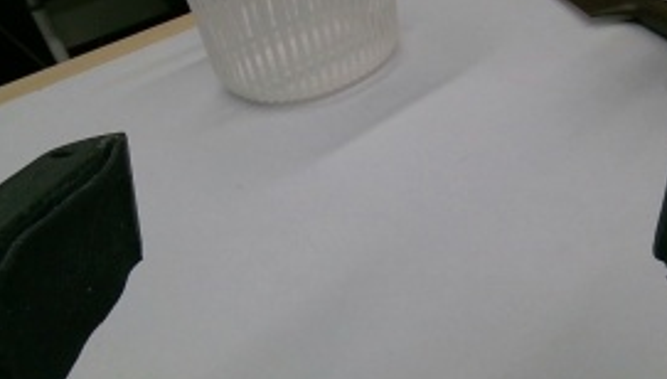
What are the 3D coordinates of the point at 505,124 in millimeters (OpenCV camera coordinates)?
(91, -34, 276)

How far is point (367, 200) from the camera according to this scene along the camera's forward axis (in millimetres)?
247

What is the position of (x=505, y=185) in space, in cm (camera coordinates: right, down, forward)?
(7.8, -0.2, 24.0)

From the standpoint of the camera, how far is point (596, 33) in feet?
1.109

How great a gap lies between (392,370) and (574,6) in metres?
0.317

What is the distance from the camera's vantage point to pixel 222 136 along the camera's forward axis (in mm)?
311

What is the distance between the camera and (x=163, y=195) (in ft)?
0.908

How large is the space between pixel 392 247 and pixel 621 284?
0.086 m

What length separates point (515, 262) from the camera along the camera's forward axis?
0.673 feet

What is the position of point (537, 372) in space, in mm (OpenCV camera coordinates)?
(65, 58, 170)

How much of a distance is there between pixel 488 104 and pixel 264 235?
0.144 m

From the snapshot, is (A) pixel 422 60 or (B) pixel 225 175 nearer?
(B) pixel 225 175

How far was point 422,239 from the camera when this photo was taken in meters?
0.223

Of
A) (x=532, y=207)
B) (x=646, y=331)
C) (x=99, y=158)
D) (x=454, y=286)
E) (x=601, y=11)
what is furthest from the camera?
(x=601, y=11)

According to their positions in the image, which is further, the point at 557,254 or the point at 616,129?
the point at 616,129

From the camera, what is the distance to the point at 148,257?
9.56 inches

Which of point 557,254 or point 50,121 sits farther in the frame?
point 50,121

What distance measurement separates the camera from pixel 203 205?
26.5 centimetres

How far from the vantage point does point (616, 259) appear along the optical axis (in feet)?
0.648

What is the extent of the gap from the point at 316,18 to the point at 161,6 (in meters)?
1.489

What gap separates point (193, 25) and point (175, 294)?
323 millimetres

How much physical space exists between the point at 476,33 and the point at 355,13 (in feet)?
0.355

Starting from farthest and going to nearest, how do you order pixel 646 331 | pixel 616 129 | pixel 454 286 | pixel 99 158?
pixel 616 129
pixel 454 286
pixel 646 331
pixel 99 158
